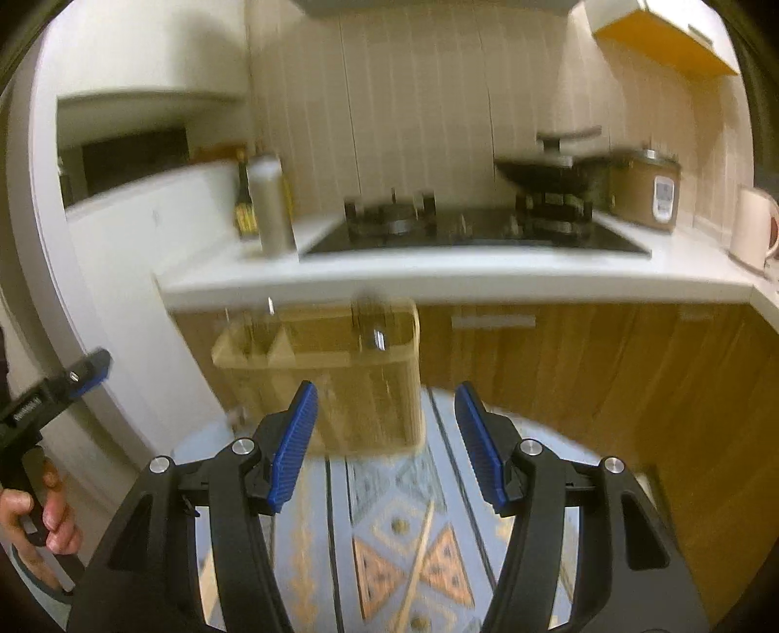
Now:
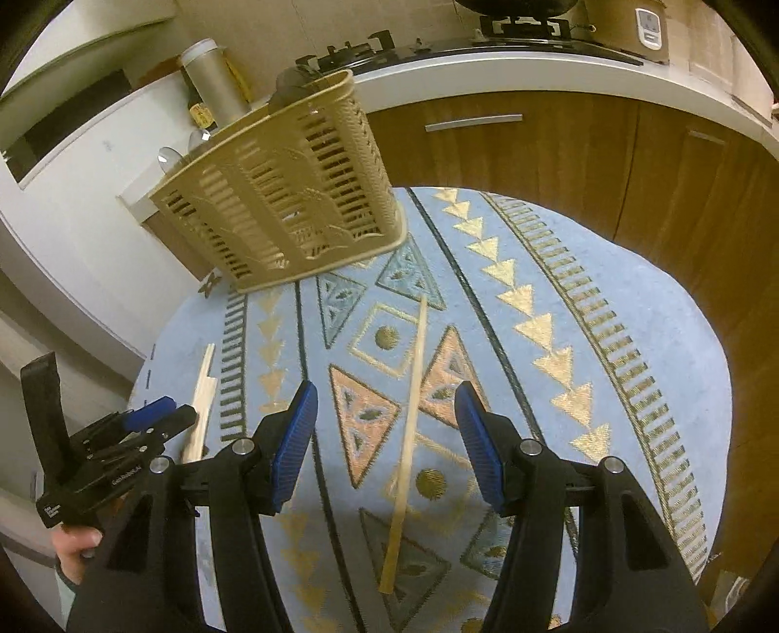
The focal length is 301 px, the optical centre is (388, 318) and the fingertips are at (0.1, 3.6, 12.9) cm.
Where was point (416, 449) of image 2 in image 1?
[413, 602]
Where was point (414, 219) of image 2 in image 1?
[432, 428]
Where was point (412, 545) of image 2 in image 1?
out of view
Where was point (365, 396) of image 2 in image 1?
[379, 564]
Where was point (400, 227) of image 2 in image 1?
[421, 434]
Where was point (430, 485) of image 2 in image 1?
[420, 625]
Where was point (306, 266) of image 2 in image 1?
[338, 447]
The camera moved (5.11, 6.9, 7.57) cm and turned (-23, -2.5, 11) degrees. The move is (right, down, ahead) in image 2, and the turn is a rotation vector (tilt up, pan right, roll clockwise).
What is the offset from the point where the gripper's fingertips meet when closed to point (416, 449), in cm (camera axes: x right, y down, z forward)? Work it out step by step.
Match in image 1: (413, 602)
Lens distortion: too large to triangulate
Estimated depth ~ 16.6 cm
Right of the camera ~ 1.7 cm
Down from the camera ~ 7.8 cm
Offset = (right, down, depth) - fingertips = (1.7, 7.8, 16.6) - (0.1, 3.6, 12.9) = (1.6, 4.2, 3.7) cm
Between the fingers? no
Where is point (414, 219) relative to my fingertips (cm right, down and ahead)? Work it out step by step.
Match in image 1: (432, 428)
Lens distortion: too large to triangulate
Estimated depth ~ 27.0 cm
Right of the camera ~ 2.5 cm
Down from the camera ~ -9.3 cm
Offset = (right, down, depth) - fingertips = (2.5, -9.3, 27.0) - (0.1, 3.6, 12.9) = (2.4, -12.9, 14.1) cm
Between the fingers? no
